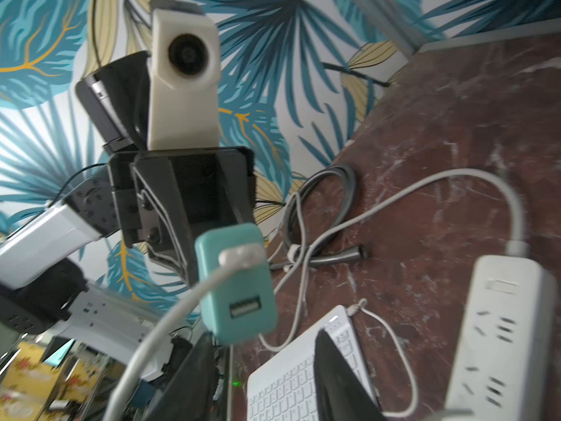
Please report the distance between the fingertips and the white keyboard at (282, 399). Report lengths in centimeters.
Approximately 34.5 centimeters.
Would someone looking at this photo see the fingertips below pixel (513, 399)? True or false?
False.
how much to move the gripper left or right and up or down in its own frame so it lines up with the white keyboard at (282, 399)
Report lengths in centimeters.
Right 2.7 centimeters / down 31.4 centimeters.
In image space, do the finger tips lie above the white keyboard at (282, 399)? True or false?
True.
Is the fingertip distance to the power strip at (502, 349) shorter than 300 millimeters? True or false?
True.
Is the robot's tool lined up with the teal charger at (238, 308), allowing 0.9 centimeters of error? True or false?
False.
